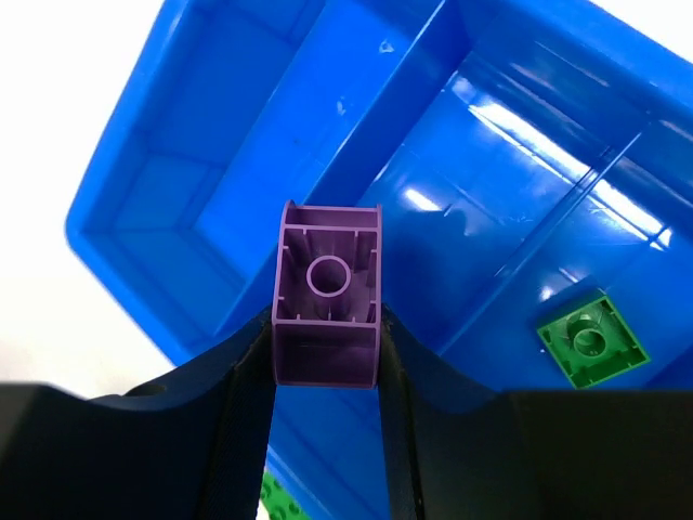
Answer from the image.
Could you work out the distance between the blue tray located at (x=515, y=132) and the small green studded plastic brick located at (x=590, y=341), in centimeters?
10.0 cm
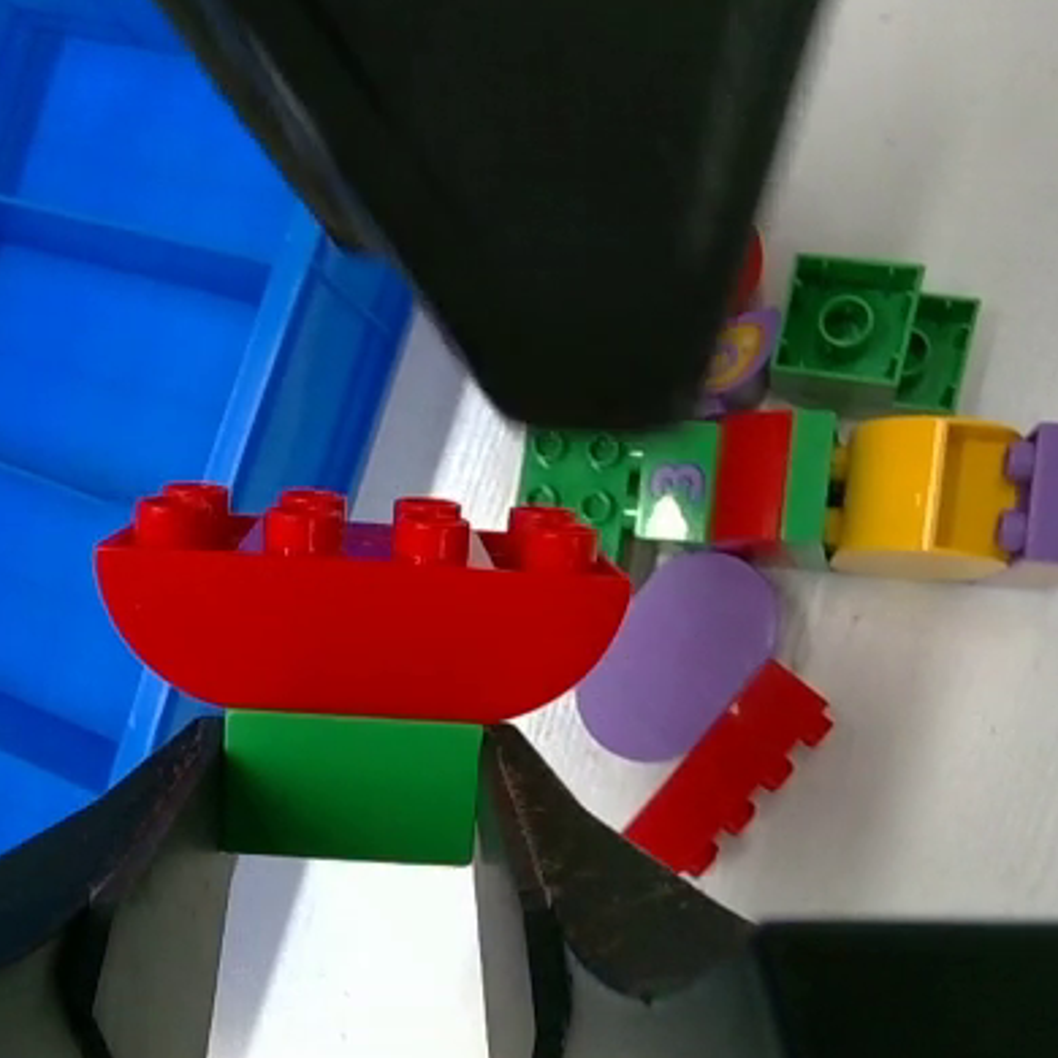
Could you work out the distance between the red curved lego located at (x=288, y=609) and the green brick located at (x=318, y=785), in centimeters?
2.3 cm
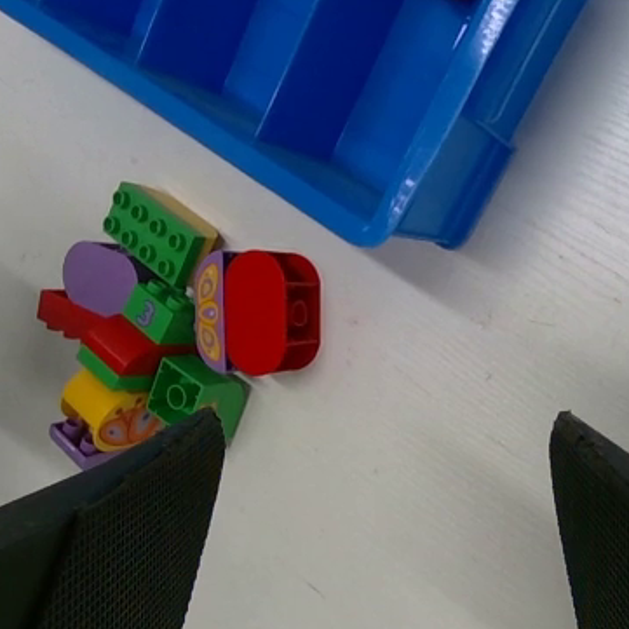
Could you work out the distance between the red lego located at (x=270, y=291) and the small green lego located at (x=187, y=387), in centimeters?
7.1 cm
